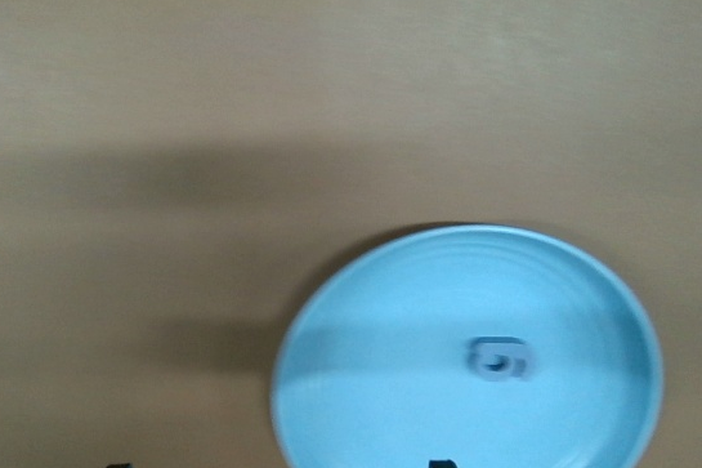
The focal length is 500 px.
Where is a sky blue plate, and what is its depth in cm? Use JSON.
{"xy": [390, 400], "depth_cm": 28.4}
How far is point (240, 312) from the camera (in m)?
0.278
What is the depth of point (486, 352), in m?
0.265
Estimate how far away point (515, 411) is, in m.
0.281
